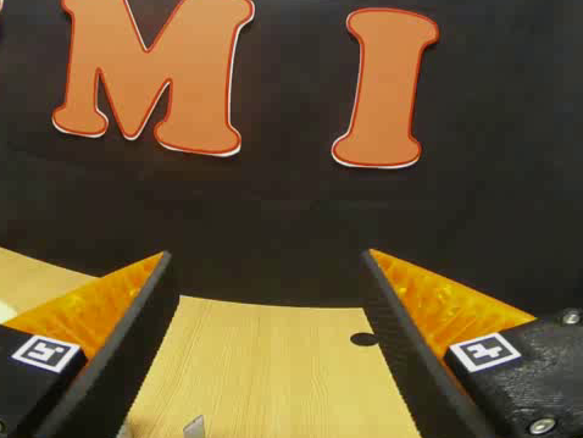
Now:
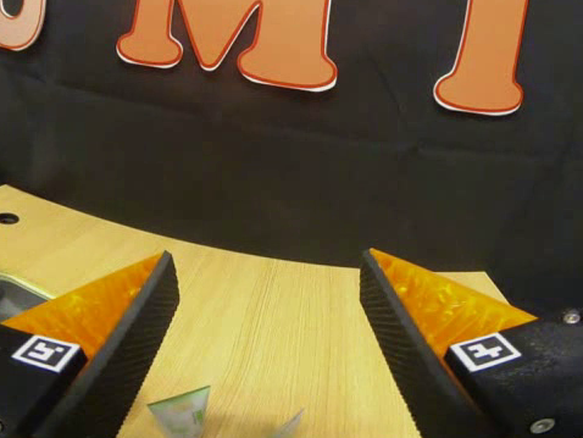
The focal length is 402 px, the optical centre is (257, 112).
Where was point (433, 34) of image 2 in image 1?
[329, 99]
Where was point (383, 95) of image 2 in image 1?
[285, 157]
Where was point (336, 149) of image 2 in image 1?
[246, 205]
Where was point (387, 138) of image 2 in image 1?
[291, 194]
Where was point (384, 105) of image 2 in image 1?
[286, 165]
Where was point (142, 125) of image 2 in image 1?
[78, 185]
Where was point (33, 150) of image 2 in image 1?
out of view
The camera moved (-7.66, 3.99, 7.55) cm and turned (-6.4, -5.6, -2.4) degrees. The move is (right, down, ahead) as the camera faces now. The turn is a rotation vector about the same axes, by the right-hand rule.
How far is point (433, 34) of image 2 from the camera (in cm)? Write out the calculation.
Match in image 1: (329, 99)
Lens distortion: too large to triangulate
Depth by eye ≈ 51.3 cm
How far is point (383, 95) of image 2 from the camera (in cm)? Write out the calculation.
Match in image 1: (285, 157)
Lens distortion: too large to triangulate
Depth by eye ≈ 55.0 cm
